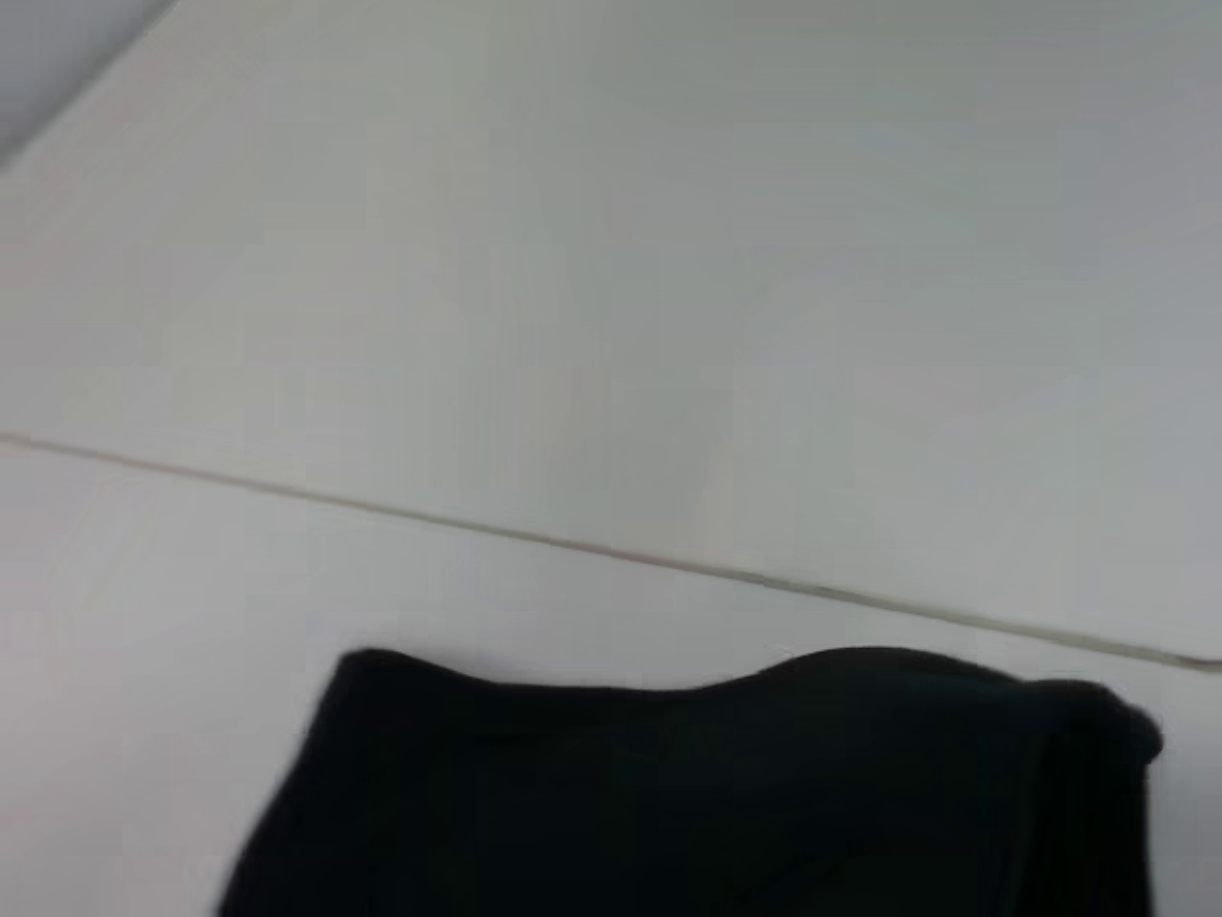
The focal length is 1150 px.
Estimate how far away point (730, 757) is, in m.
0.348
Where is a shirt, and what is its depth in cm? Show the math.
Pixel: (707, 791)
Opposite edges: (283, 782), (1148, 782)
Size in the image = 1148 - 283 = 865 px
Physical size ≈ 26.4 cm
Depth = focal length · physical size / size in the image = 1150 · 26.4 / 865 = 35.1 cm
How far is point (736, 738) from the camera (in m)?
0.352
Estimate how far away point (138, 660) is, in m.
0.435
